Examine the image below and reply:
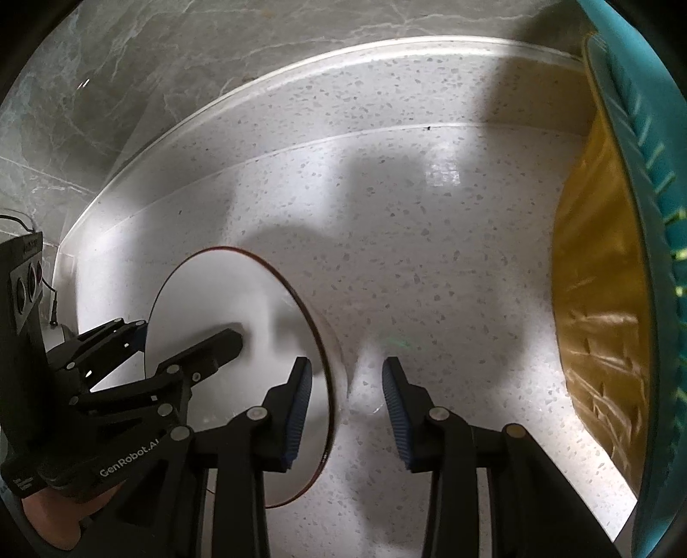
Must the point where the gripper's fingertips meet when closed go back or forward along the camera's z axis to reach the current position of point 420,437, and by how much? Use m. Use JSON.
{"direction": "back", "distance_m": 0.064}

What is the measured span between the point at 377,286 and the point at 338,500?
12.9 centimetres

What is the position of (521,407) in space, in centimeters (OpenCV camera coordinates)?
(8.8, 5.5, 10.1)

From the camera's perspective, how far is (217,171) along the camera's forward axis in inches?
7.42

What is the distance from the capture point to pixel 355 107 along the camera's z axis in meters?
0.13

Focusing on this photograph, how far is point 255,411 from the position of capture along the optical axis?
0.07 metres

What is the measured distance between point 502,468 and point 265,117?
20.2 cm

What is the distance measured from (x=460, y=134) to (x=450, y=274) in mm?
90

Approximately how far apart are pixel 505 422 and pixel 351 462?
0.279ft

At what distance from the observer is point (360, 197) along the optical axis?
14.3 centimetres

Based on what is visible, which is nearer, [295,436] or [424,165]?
[295,436]

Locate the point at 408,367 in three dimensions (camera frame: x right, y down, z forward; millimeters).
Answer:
(31, 34, 122)

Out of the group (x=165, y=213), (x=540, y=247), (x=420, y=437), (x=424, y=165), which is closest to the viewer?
(x=420, y=437)

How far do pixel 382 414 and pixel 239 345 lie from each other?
0.271 ft

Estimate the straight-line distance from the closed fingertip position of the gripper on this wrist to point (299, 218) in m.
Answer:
0.09

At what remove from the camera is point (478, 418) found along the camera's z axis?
0.11m

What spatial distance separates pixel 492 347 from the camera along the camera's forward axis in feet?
0.36

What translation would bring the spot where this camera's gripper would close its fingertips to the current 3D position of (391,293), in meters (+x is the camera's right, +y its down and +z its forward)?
(0.022, -0.038, 0.001)

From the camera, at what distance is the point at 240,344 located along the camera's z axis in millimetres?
132

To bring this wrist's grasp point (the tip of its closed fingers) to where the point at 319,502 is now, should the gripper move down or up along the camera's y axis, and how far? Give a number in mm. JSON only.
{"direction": "down", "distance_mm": 91}

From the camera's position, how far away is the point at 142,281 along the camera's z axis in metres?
0.21

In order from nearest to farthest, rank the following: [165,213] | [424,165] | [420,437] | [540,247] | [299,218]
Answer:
[420,437] → [540,247] → [424,165] → [299,218] → [165,213]

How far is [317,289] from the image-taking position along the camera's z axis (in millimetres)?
145

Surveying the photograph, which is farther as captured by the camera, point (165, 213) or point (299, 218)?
point (165, 213)

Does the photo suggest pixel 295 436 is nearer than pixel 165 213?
Yes

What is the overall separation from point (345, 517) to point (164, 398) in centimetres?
12.6

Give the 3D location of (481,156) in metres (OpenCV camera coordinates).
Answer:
(0.079, -0.081, 0.122)
